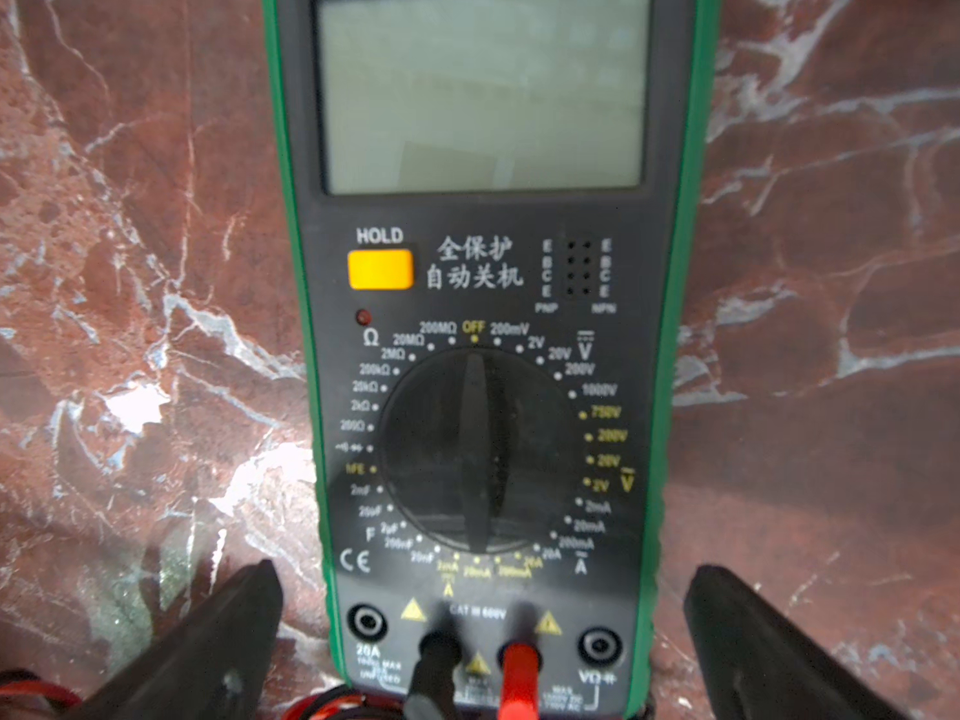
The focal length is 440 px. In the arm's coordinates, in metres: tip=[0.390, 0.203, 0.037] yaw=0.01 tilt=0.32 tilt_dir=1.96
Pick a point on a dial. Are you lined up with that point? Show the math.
Dial: pixel (478, 449)
Going straight down, the gripper lands at: (484, 572)
Gap right in the image ~ -0.002 m
Gap up in the image ~ 0.028 m
Image right, in the arm's axes = (cos(yaw), sin(yaw)) = (cos(0.01), sin(0.01)) = (1.000, 0.010)
Image up, in the arm's axes = (-sin(yaw), cos(yaw)) = (-0.010, 1.000)
Move = gap right * image right + gap up * image up = -0.002 * (1.000, 0.010) + 0.028 * (-0.010, 1.000) = (-0.002, 0.028) m
New position = tip + move = (0.390, 0.203) + (-0.002, 0.028) = (0.388, 0.231) m
Length of the move = sqrt((-0.002)**2 + 0.028**2) = 0.028 m
Lined up (within 0.02 m)? 0.028 >= 0.02, so no
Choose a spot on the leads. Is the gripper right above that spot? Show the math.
Leads: pixel (517, 662)
Going straight down, the gripper lands at: (484, 572)
Gap right in the image ~ 0.008 m
Gap up in the image ~ -0.019 m
Image right, in the arm's axes = (cos(yaw), sin(yaw)) = (cos(0.01), sin(0.01)) = (1.000, 0.010)
Image up, in the arm's axes = (-sin(yaw), cos(yaw)) = (-0.010, 1.000)
Move = gap right * image right + gap up * image up = 0.008 * (1.000, 0.010) + (-0.019) * (-0.010, 1.000) = (0.008, -0.019) m
New position = tip + move = (0.390, 0.203) + (0.008, -0.019) = (0.398, 0.184) m
Length of the move = sqrt(0.008**2 + (-0.019)**2) = 0.021 m
Lined up (within 0.02 m)? 0.021 >= 0.02, so no
